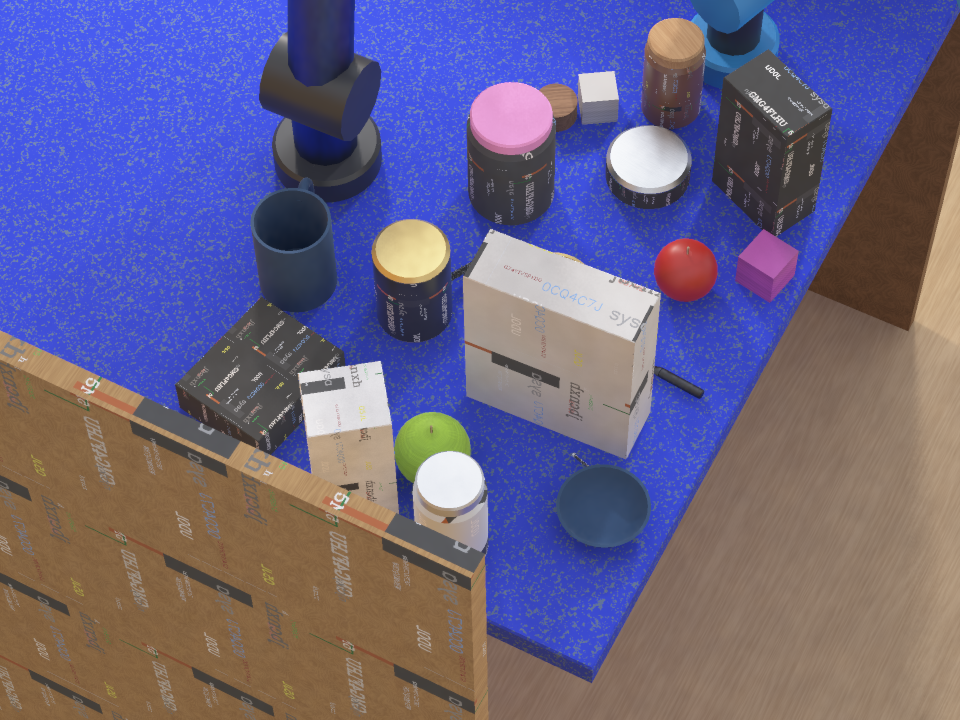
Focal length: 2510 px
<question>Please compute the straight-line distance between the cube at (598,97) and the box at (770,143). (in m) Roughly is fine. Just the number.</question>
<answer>0.2</answer>
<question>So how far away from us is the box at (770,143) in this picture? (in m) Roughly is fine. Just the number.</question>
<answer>2.4</answer>
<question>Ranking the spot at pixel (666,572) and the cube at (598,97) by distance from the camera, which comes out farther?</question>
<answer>spot at pixel (666,572)</answer>
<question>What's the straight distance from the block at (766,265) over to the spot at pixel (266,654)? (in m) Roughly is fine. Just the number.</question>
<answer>0.7</answer>
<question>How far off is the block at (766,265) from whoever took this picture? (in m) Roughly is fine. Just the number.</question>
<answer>2.4</answer>
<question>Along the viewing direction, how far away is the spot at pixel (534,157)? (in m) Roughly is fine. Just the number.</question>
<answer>2.4</answer>
